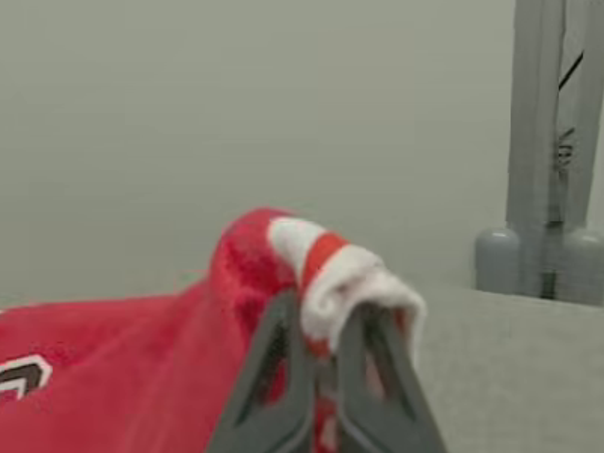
How much distance separates the camera from the spot at (x=464, y=56)?
=> Somewhere near 0.550m.
How much distance separates the camera from the spot at (x=112, y=56)?
=> Somewhere near 0.644m.
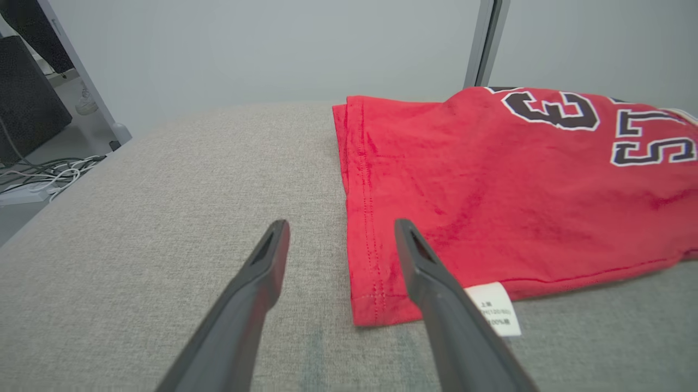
How much distance separates the camera from the spot at (x=435, y=26)?
=> Somewhere near 0.582m.
How much distance separates the camera from the spot at (x=192, y=323)?
=> Somewhere near 0.155m.
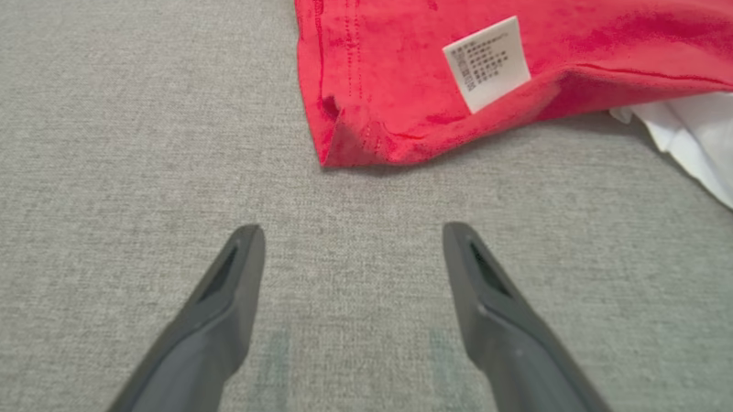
How much distance separates the camera from the spot at (x=83, y=327)?
=> Somewhere near 0.130m.
How much distance separates the camera from the spot at (x=625, y=344)?
=> Somewhere near 0.132m.
